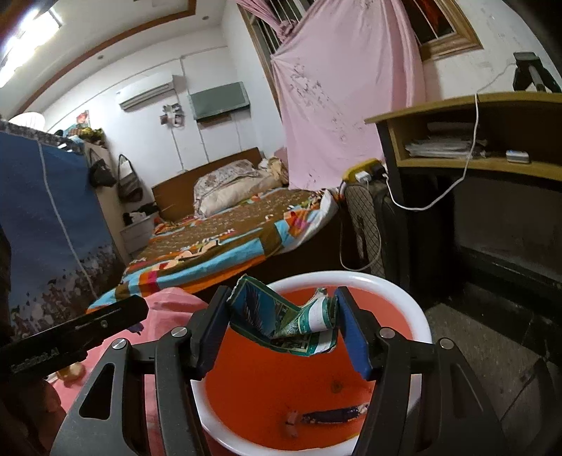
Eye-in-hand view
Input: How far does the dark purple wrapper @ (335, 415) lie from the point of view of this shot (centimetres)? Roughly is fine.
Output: 30 centimetres
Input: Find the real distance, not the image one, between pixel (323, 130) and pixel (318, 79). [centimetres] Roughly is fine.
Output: 36 centimetres
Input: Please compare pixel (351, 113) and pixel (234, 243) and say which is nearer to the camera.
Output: pixel (234, 243)
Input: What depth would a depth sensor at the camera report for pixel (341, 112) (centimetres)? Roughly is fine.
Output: 107 centimetres
